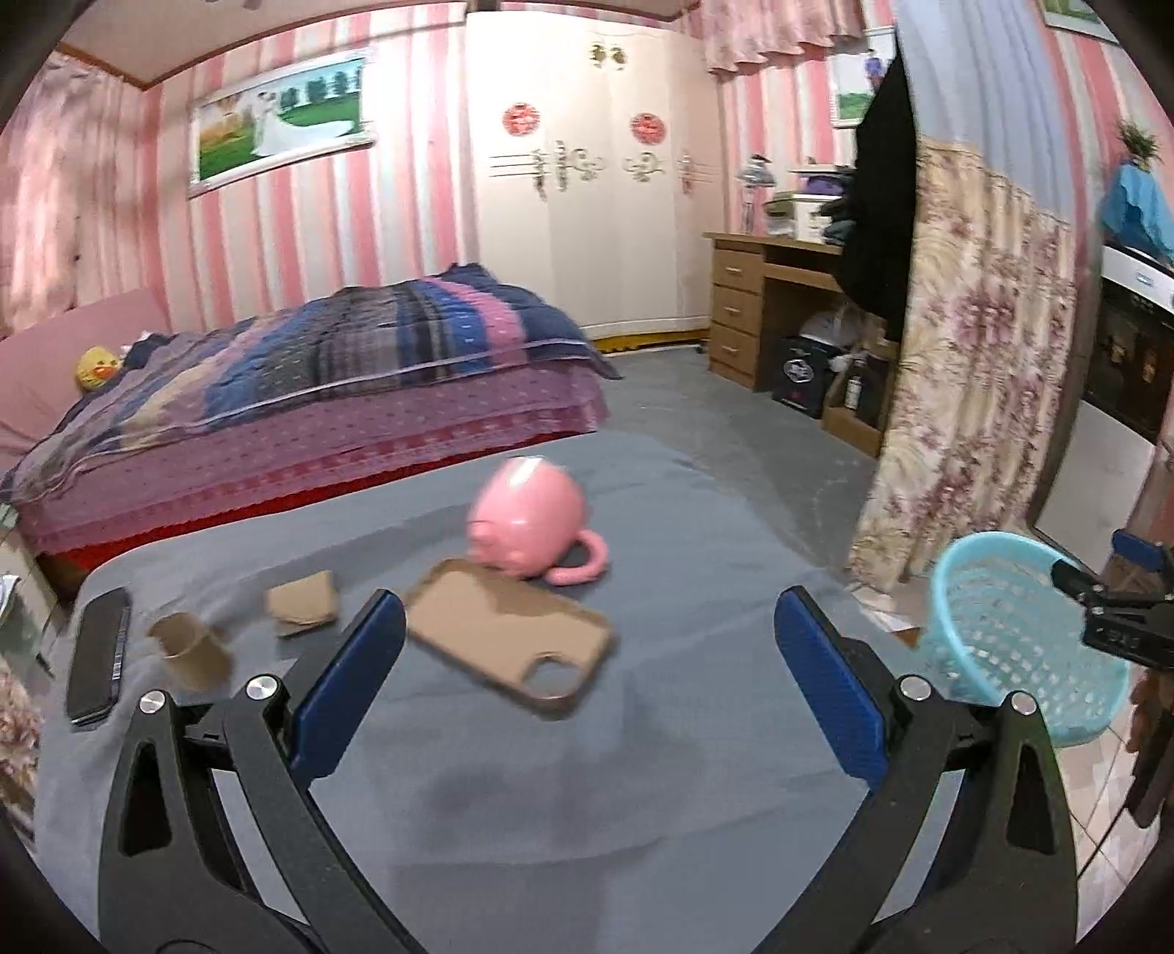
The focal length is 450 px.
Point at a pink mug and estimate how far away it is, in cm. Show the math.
Position in the image: (527, 524)
Endpoints: (478, 495), (607, 553)
Apparent size = √((607 − 478)² + (553 − 495)²) = 141 px
True size ≈ 10.5 cm
Distance from the camera = focal length × true size ÷ apparent size = 450 × 10.5 ÷ 141 = 33.5 cm
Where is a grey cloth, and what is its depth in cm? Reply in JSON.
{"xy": [660, 771], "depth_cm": 19.5}
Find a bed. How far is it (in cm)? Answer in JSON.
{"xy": [330, 382], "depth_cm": 91.3}
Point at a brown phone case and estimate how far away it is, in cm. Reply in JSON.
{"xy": [505, 631], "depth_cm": 28.3}
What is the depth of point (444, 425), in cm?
104.5
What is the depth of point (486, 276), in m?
2.063
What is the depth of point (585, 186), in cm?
214.9
